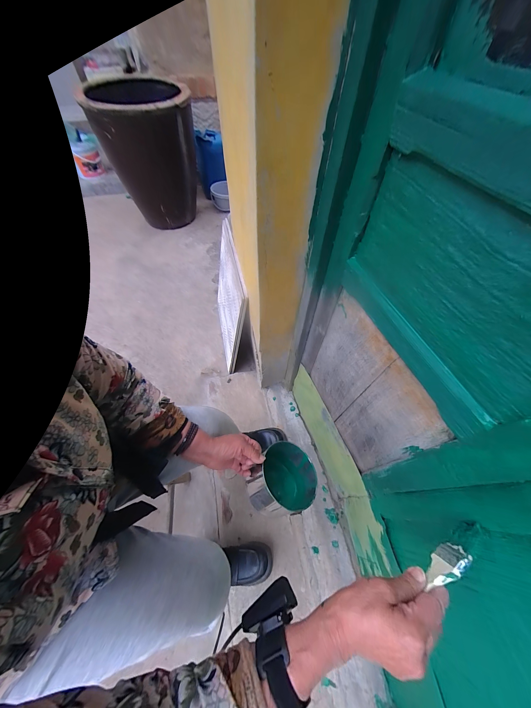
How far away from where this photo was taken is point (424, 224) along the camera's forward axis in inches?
10.02

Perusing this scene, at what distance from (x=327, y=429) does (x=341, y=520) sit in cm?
28.8

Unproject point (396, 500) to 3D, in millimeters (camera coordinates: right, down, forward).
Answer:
(264, 296, 461)

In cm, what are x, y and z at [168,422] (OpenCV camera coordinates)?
(-17.4, 12.2, 40.9)

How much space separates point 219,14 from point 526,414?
0.648 m

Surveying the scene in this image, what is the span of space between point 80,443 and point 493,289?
1.460 feet

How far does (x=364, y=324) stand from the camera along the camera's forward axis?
402 mm

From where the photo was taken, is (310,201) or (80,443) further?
(310,201)

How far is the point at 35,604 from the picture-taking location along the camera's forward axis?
0.573 feet

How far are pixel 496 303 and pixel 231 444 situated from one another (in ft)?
1.410

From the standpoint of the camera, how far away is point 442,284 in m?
0.251

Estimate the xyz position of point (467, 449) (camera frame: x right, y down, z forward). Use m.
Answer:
(0.238, 0.113, 0.269)

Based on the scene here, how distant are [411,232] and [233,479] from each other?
88.1 centimetres

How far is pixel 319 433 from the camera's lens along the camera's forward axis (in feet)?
2.558

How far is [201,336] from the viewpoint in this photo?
3.959 feet

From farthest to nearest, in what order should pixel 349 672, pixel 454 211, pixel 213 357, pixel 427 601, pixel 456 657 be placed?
pixel 213 357
pixel 349 672
pixel 456 657
pixel 427 601
pixel 454 211

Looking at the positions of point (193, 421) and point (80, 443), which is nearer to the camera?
point (80, 443)

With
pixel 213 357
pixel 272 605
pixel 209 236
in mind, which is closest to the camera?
pixel 272 605

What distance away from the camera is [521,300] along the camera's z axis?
191 mm

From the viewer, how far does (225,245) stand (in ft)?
3.078

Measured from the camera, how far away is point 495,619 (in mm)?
287

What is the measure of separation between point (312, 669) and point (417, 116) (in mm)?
553

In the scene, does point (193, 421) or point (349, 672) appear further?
point (349, 672)
